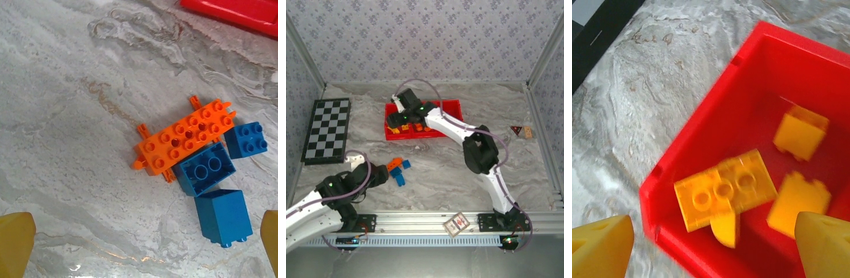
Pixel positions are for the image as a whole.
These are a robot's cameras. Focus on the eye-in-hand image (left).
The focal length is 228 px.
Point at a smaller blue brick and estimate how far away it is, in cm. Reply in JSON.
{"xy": [247, 139], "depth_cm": 22.3}
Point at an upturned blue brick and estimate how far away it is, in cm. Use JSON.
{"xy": [207, 169], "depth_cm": 20.6}
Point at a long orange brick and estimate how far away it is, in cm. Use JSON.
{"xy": [184, 135], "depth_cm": 20.6}
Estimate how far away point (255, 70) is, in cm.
26.5
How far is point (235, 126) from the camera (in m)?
0.22
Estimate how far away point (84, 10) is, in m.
0.22
